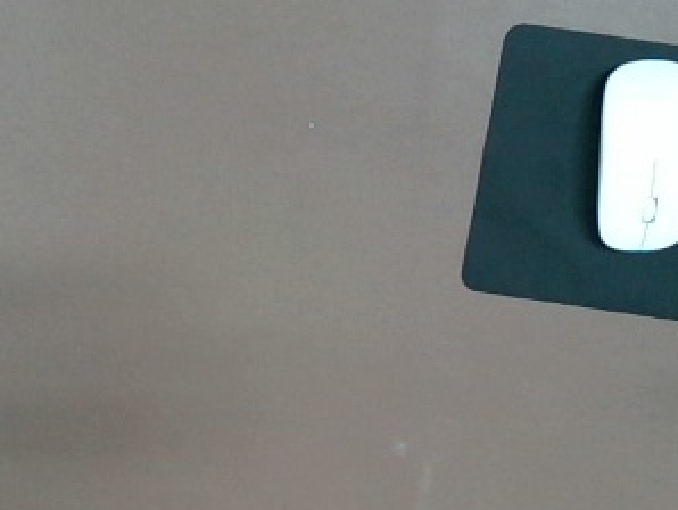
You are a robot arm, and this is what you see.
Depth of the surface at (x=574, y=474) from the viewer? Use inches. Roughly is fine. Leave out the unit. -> 23
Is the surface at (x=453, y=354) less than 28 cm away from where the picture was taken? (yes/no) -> No
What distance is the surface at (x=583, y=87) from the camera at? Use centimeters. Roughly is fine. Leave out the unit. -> 55
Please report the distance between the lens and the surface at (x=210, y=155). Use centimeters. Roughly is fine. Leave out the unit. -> 54
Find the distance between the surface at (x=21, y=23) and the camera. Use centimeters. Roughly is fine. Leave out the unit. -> 53
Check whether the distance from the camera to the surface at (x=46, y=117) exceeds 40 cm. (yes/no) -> Yes
